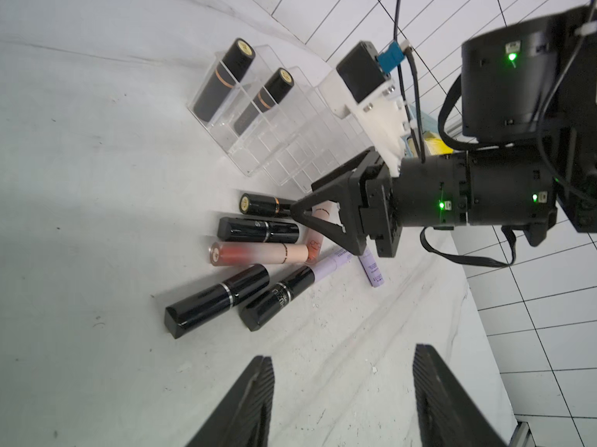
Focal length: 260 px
If the goal is to move the gripper toward the marble at (92, 185), is the correct sideways direction left or right?
left
Camera directions only: what left/right, up/down and forward/back move takes the marble at (92, 185) to the lavender tube at (373, 272)? No need to be exact.
right: 0.21 m, down: 0.09 m, forward: 0.18 m
